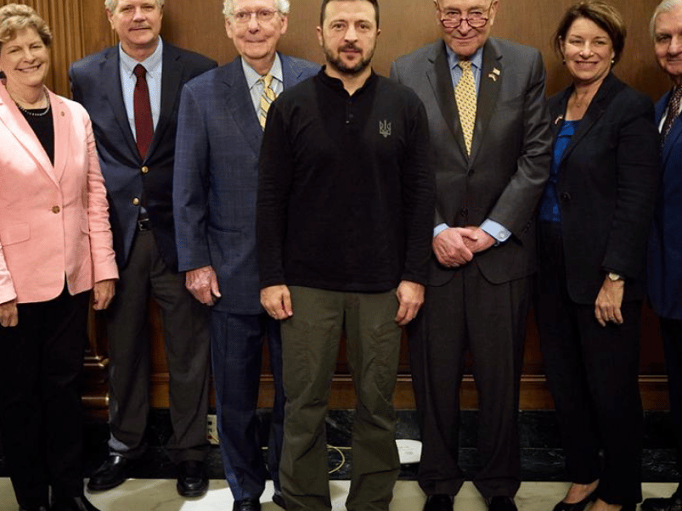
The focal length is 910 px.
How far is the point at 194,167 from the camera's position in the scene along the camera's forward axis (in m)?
3.05

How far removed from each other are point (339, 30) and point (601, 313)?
48.8 inches

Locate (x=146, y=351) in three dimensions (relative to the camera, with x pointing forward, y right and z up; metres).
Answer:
(3.54, -0.76, -0.38)

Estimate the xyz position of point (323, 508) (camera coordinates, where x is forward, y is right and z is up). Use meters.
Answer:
(2.91, -0.06, -0.81)

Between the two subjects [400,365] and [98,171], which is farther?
[400,365]

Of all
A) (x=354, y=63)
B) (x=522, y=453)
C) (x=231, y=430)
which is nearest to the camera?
(x=354, y=63)

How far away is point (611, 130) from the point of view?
2.93 meters

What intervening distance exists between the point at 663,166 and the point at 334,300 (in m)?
1.15

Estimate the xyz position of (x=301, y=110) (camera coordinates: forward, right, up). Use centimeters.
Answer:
(273, -12, 44)

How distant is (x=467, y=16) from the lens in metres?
2.97

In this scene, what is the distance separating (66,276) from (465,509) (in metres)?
1.61

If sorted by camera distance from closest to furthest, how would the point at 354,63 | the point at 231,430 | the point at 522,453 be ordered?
the point at 354,63, the point at 231,430, the point at 522,453

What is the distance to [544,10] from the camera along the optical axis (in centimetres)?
378

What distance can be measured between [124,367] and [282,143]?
1.28 meters

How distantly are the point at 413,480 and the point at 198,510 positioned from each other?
2.76 ft

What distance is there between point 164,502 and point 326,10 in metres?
1.86

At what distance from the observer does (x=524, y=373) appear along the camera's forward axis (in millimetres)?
3989

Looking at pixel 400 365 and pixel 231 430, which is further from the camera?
pixel 400 365

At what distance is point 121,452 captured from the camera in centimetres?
356

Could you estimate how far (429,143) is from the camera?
2.84 m

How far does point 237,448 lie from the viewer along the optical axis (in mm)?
3166

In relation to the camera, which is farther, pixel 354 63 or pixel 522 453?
pixel 522 453

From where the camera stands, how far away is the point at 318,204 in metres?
2.74
